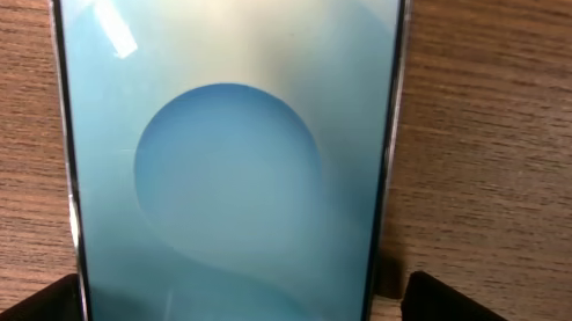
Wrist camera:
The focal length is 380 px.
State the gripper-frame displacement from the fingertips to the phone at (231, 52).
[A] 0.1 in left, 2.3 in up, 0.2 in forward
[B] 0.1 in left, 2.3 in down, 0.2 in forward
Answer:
[A] 0.1 in left, 2.3 in up, 0.2 in forward
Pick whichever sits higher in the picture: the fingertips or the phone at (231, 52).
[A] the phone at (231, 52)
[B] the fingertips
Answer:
[A] the phone at (231, 52)
